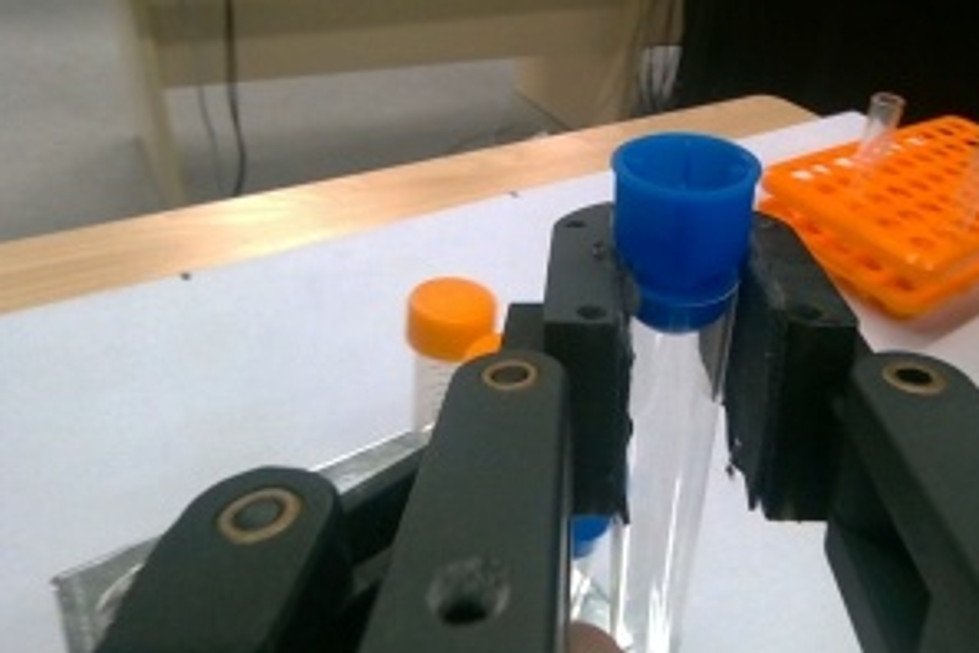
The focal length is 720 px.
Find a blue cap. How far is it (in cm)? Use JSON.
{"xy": [667, 156], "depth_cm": 10.4}
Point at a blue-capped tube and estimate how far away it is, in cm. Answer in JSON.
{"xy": [664, 248], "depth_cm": 9.2}
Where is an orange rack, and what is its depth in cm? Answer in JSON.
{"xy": [881, 229], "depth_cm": 39.9}
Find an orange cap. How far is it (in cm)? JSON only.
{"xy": [449, 301], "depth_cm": 16.8}
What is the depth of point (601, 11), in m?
1.863
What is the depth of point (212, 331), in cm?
33.2
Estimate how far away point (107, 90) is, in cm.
212.5
